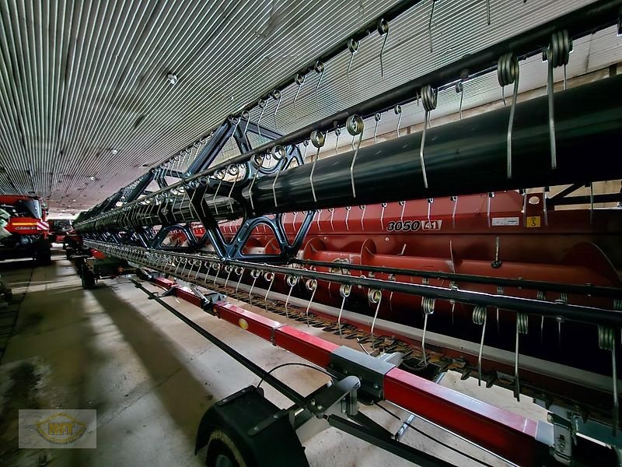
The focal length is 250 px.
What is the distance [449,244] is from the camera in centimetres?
203

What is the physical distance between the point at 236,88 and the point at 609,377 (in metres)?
3.36

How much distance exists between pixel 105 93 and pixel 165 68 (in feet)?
3.42

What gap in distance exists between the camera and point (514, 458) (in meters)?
0.64

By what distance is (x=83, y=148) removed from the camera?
4676mm

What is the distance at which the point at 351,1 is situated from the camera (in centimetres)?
167

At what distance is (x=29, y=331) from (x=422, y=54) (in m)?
5.02

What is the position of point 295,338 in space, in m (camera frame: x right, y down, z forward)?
(-0.07, 0.49, 1.16)

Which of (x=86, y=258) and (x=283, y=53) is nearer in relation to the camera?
(x=283, y=53)

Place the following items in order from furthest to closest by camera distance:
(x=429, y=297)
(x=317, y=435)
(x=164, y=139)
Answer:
(x=164, y=139)
(x=317, y=435)
(x=429, y=297)

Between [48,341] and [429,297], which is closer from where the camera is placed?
[429,297]

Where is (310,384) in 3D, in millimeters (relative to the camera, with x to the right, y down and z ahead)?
(-3, 1112, 1810)

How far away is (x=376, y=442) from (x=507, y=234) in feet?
5.53

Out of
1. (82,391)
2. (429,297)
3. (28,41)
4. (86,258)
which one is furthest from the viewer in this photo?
(86,258)

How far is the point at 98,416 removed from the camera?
1522 mm

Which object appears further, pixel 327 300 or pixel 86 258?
pixel 86 258

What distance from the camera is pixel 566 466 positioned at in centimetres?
55

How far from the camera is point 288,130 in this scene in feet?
12.8

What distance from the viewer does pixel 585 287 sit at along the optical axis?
986 mm

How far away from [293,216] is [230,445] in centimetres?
277

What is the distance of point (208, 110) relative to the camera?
10.6 feet

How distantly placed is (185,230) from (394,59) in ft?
9.93

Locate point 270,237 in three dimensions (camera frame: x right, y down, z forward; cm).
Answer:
(-59, 6, 356)
